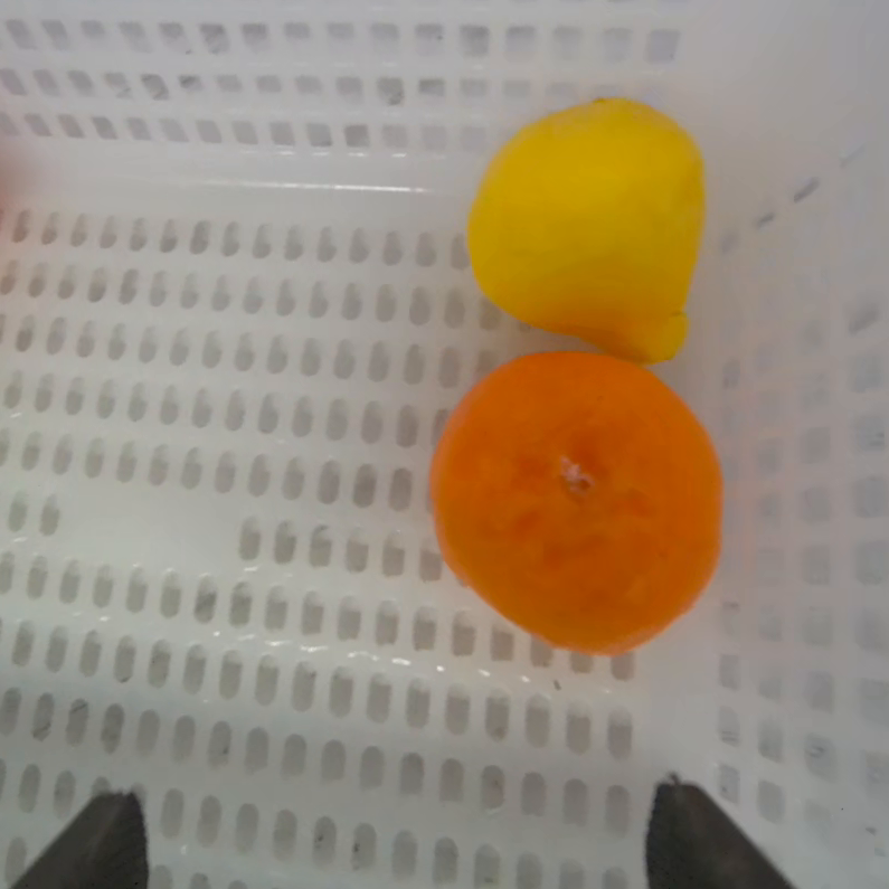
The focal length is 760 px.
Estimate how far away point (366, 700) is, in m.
0.18
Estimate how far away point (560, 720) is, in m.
0.18
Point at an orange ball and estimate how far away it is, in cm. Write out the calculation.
Position in the image: (575, 466)
Edges: (488, 602), (673, 393)
Size in the image = √((673 − 488)² + (602 − 393)²) = 279 px
True size ≈ 5.4 cm
Depth = focal length × true size / size in the image = 760 × 5.4 / 279 = 14.7 cm
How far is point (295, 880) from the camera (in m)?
0.18
